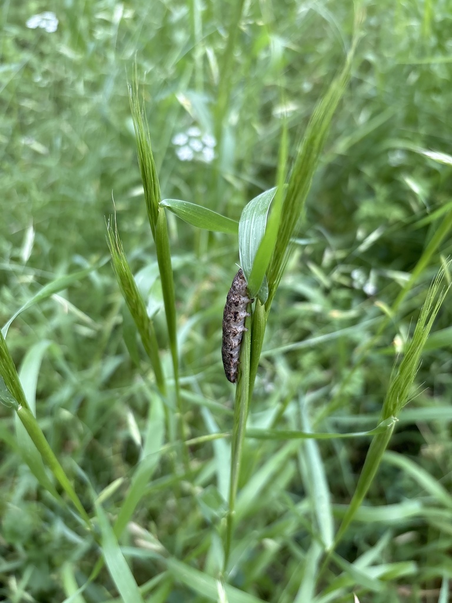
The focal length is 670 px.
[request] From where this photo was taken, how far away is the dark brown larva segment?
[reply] approx. 0.206 m
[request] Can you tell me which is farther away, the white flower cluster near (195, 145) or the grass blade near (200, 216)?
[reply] the white flower cluster
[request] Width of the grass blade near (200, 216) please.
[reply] approx. 0.006 m
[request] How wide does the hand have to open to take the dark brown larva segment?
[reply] approx. 0.006 m
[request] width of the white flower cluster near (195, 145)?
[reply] approx. 0.028 m
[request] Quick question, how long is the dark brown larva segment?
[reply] approx. 0.035 m
